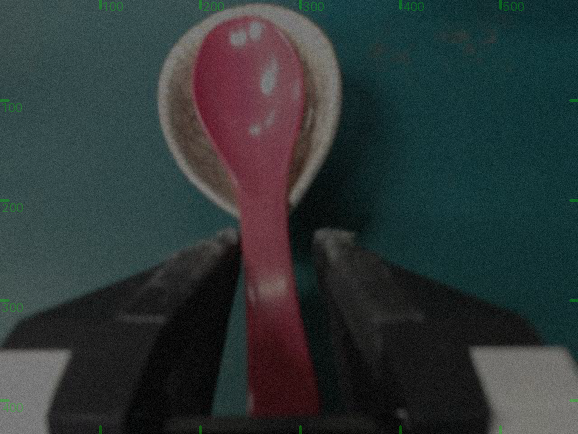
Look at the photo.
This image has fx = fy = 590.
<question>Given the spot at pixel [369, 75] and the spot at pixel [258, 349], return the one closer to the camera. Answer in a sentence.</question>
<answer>The spot at pixel [258, 349] is closer.</answer>
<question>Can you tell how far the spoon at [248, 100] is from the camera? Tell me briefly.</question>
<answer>201 mm from the camera.</answer>
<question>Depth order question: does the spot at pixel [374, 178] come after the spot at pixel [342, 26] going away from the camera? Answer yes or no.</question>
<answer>No</answer>
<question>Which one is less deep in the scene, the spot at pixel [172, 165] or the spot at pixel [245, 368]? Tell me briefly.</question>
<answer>the spot at pixel [245, 368]</answer>
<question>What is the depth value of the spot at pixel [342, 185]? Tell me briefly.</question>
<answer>Somewhere near 212 mm.</answer>
